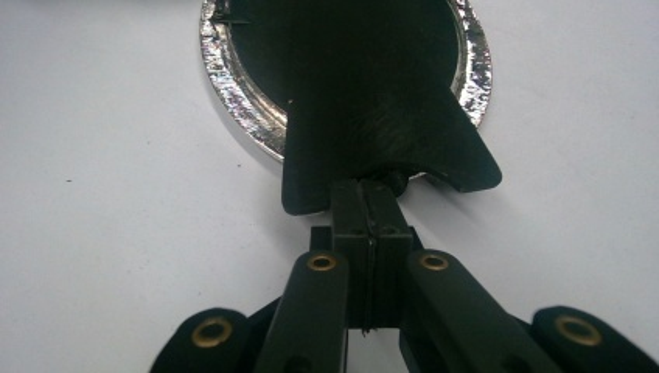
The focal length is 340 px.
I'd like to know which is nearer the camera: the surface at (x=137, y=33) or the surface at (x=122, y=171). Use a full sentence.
From the camera's viewpoint, the closer of the surface at (x=137, y=33) and the surface at (x=122, y=171) is the surface at (x=122, y=171).

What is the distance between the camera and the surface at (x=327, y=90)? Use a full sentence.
The surface at (x=327, y=90) appears at a camera distance of 0.122 m.

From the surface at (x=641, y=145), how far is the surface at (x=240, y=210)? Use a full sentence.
The real-world distance between the surface at (x=641, y=145) and the surface at (x=240, y=210) is approximately 0.160 m.

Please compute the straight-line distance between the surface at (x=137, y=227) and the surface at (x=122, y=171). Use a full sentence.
The estimated distance from the surface at (x=122, y=171) to the surface at (x=137, y=227) is 0.024 m.

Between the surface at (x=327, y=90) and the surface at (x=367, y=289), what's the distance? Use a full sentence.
As the crow flies, the surface at (x=327, y=90) to the surface at (x=367, y=289) is 0.074 m.

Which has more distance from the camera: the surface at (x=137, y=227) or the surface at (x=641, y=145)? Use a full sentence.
Looking at the surface at (x=641, y=145) and the surface at (x=137, y=227), the one further back is the surface at (x=641, y=145).

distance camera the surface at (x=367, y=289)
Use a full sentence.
The range from the camera to the surface at (x=367, y=289) is 0.076 m.

